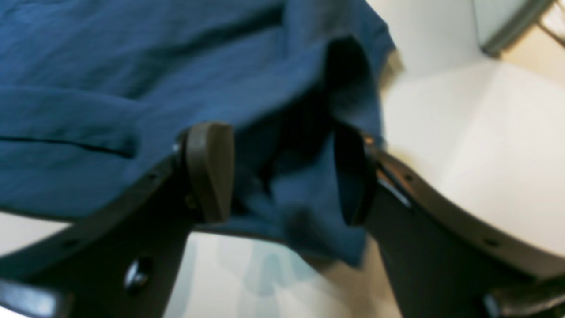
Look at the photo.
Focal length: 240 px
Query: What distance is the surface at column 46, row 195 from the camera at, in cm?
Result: Around 15.7 centimetres.
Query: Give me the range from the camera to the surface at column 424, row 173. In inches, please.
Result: Somewhere near 8.0 inches.
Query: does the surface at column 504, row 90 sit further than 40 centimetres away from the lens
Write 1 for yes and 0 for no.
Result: 0
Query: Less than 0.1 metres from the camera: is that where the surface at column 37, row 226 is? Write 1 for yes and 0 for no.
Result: 0
